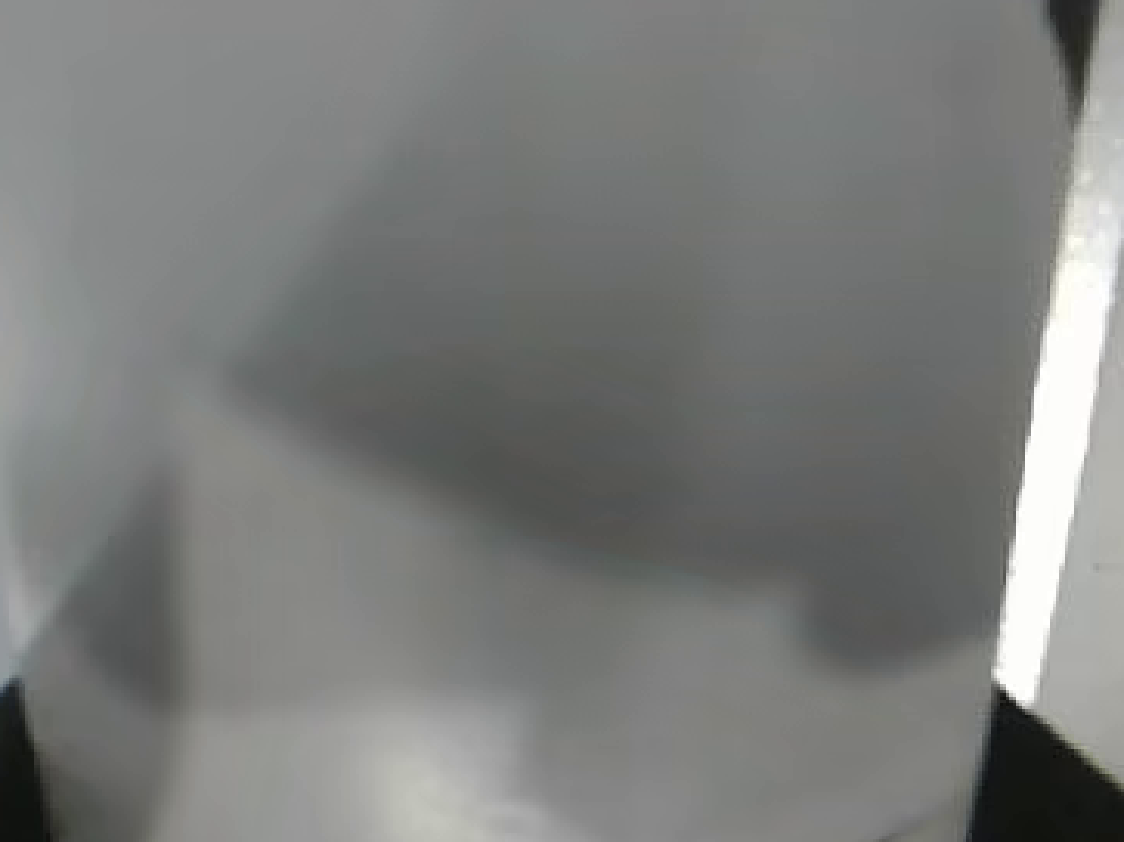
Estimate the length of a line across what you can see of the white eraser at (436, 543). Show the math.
Actual size ≈ 6.0 cm
Opposite edges: (29, 543), (1004, 543)
Size in the image = 1004 - 29 = 975 px
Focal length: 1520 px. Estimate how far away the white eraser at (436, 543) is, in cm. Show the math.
Distance from the camera = focal length * actual size / size in the image = 1520 * 6.0 / 975 = 9.4 cm
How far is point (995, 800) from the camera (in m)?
0.10
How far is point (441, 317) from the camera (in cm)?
8.8
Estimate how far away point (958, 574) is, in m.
0.09
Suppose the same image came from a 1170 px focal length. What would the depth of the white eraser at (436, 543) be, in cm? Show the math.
Distance from the camera = focal length * actual size / size in the image = 1170 * 6.0 / 975 = 7.2 cm
